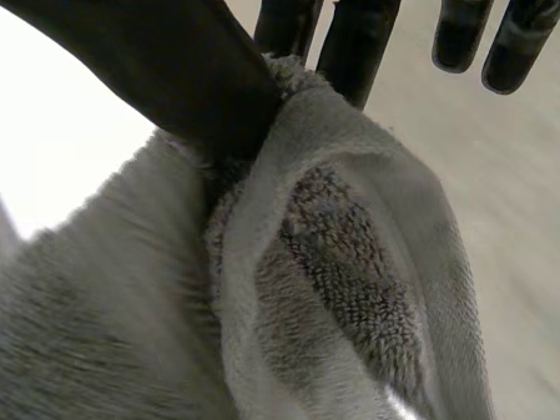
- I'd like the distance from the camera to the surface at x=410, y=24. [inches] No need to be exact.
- 24 inches.
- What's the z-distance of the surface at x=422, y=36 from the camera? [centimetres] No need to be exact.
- 61 centimetres.
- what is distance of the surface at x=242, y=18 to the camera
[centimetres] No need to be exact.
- 77 centimetres.
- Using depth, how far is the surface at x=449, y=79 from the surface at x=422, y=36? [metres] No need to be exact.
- 0.07 metres.
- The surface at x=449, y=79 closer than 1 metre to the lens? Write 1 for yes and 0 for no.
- 1
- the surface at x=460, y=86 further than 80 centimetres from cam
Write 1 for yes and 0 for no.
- 0
